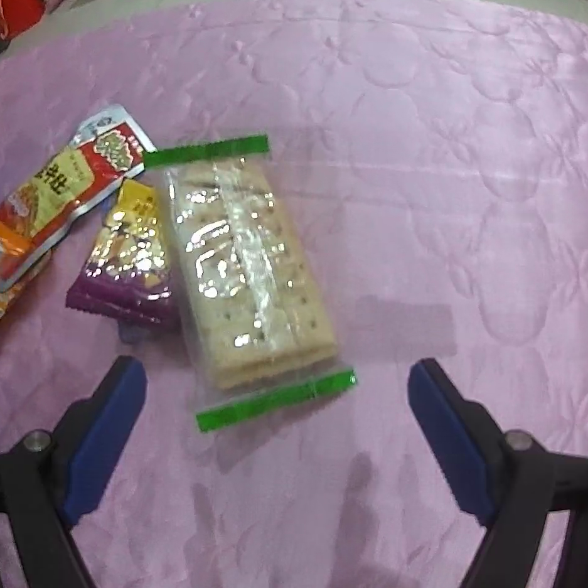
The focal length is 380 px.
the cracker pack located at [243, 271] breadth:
2 inches
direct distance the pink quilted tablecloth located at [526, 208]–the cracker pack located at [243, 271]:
6 inches
